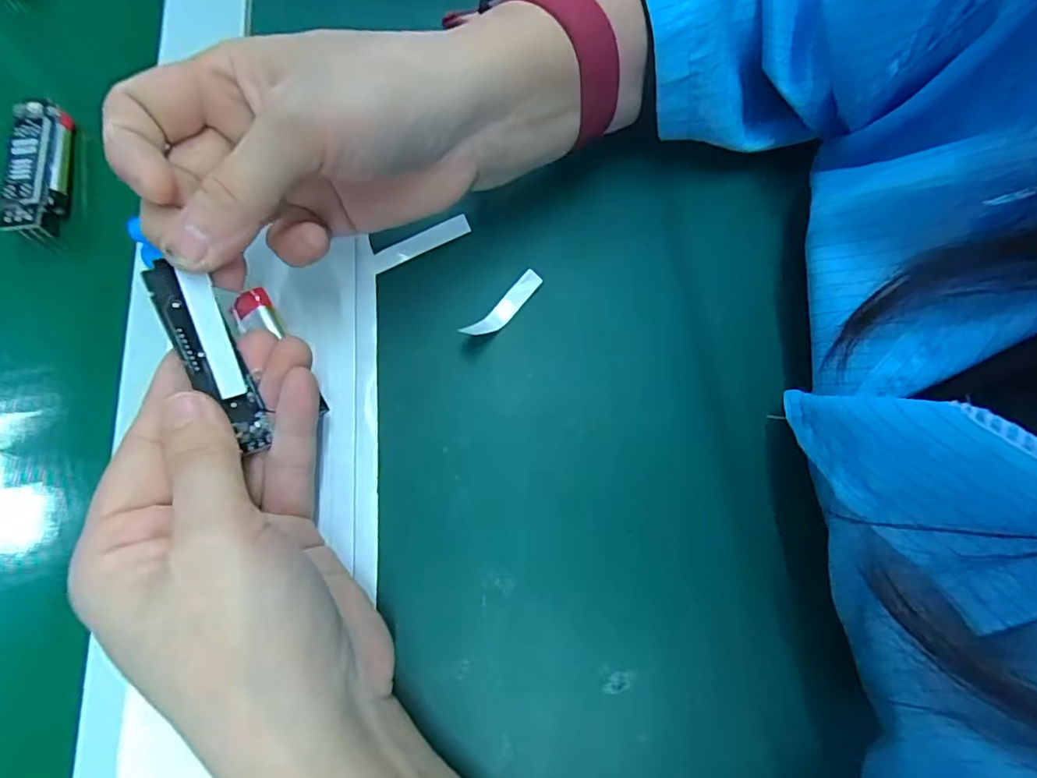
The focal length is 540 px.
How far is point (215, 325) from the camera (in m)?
0.170
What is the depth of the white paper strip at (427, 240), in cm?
23.6
